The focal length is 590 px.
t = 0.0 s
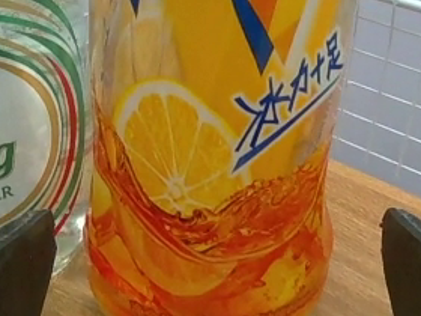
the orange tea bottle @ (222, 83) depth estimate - 9.9 cm.
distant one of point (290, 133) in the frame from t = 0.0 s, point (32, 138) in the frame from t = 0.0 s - Point (32, 138) in the frame from t = 0.0 s.
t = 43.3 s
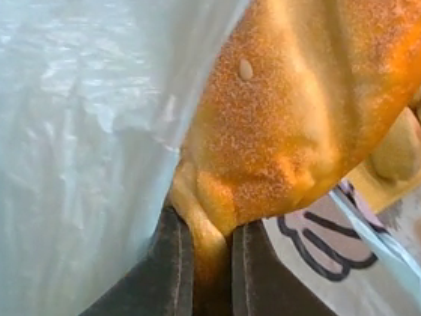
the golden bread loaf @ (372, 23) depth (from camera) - 11.2 cm.
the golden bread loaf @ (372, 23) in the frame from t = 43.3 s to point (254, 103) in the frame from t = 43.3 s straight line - 2.8 cm.
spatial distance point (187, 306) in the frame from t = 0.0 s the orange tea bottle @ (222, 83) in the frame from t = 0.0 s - 5.2 cm.
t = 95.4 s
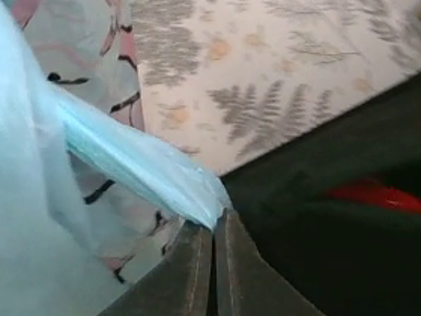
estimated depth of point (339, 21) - 44.7 cm.
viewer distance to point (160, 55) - 41.8 cm.
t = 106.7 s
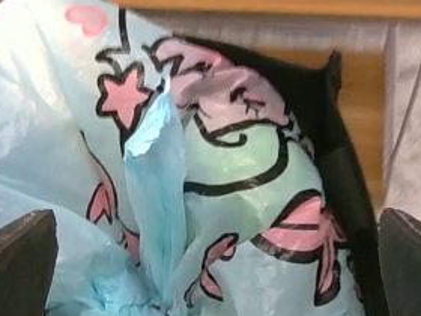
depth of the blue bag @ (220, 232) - 25.4 cm.
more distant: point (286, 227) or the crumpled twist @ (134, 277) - The crumpled twist @ (134, 277).
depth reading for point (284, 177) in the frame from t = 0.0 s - 11.5 cm.
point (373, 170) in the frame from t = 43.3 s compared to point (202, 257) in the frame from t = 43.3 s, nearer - Point (202, 257) in the frame from t = 43.3 s.
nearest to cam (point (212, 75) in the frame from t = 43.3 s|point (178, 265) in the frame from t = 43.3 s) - Point (178, 265) in the frame from t = 43.3 s.
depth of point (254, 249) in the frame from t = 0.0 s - 12.2 cm.
